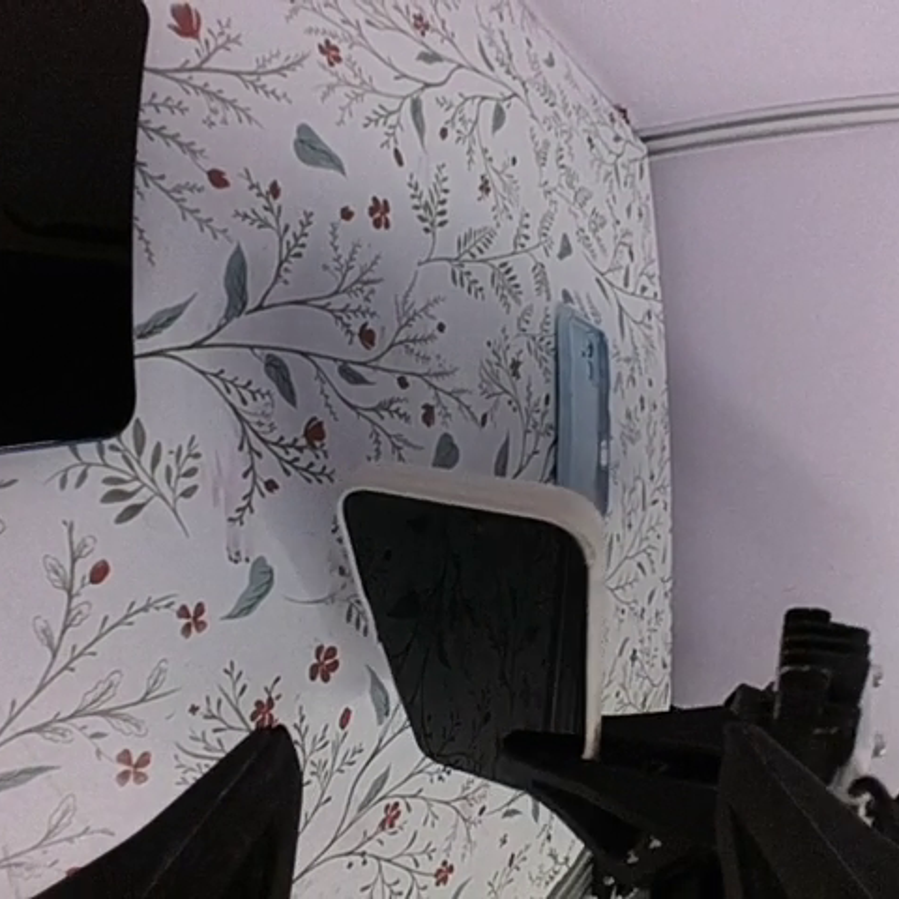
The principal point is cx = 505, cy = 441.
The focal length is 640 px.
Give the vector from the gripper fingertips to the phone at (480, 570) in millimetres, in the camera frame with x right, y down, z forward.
[-7, -18, 73]
